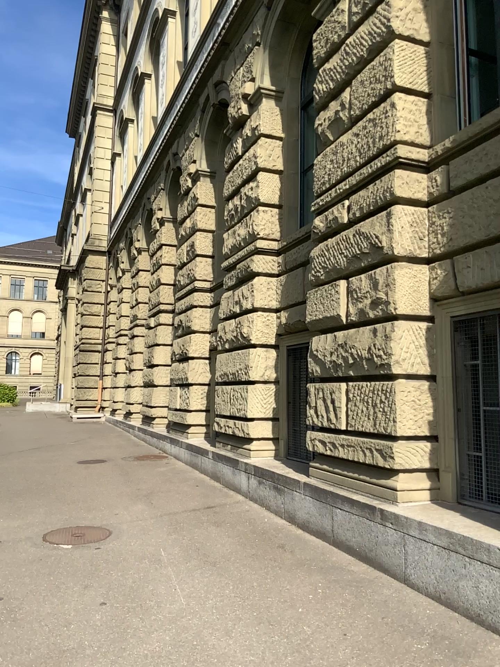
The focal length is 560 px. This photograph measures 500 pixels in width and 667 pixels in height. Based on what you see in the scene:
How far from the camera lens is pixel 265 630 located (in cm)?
343

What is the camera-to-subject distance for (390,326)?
4855 millimetres

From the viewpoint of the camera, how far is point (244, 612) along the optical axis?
12.0ft

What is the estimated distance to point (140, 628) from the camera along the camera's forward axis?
11.2 ft

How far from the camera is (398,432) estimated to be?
473cm

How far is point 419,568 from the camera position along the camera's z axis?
3.97m

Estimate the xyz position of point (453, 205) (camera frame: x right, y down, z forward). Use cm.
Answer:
(167, -98, 454)

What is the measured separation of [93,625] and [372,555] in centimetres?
217

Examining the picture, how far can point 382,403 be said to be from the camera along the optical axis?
4.81m

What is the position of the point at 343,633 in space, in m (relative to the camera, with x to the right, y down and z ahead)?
(0.59, 1.92, 3.49)

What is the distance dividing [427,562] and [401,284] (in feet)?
7.36

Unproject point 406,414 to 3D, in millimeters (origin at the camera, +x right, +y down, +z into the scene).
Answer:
(1336, 747, 4730)

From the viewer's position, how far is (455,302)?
4582 millimetres

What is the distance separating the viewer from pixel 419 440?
467 cm
